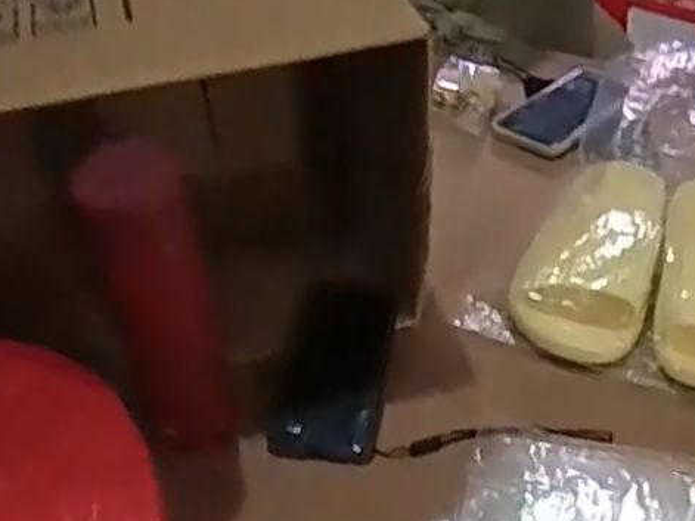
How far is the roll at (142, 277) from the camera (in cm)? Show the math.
Opposite edges: (112, 140), (216, 448)
True size parallel to the image plane: about 21.4 cm
Size in pixels = sqrt((216 - 112)^2 + (448 - 140)^2) = 325 px
Focal length: about 920 px
Depth = focal length * true size / size in pixels = 920 * 21.4 / 325 = 60.6 cm
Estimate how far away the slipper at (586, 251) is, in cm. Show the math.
Opposite edges: (613, 160), (563, 361)
True size parallel to the image plane: about 16.8 cm
Size in pixels = sqrt((613 - 563)^2 + (361 - 160)^2) = 207 px
Depth = focal length * true size / size in pixels = 920 * 16.8 / 207 = 74.7 cm
